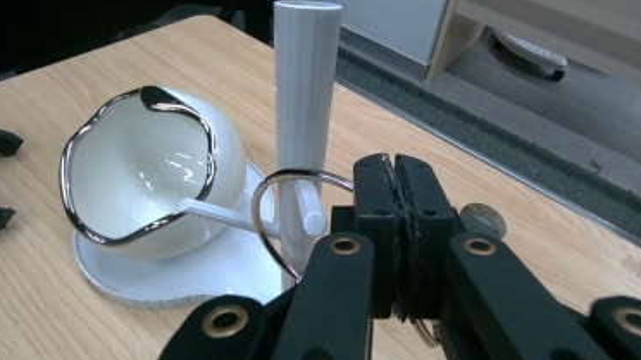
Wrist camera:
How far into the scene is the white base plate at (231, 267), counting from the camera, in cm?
Its depth is about 30.7 centimetres.
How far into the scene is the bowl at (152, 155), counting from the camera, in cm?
Its depth is about 32.7 centimetres.
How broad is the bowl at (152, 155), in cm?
Somewhere near 12.6 centimetres.
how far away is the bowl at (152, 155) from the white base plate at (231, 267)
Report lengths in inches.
roughly 4.8 inches
